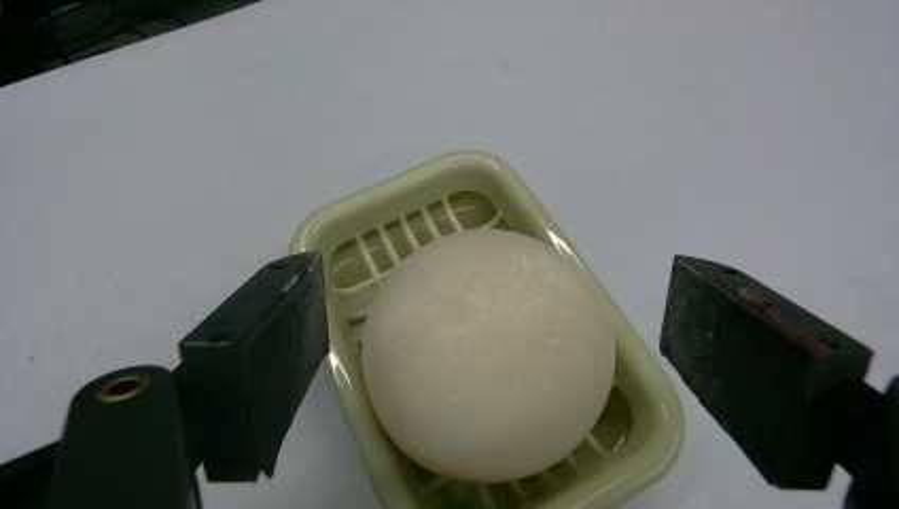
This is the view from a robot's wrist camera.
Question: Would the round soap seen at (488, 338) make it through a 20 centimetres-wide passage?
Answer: yes

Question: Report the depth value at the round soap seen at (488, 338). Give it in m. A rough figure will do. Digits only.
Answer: 0.11

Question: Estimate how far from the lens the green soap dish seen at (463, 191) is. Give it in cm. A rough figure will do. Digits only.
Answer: 17

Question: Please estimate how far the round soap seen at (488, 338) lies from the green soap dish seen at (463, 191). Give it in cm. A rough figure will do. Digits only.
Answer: 7

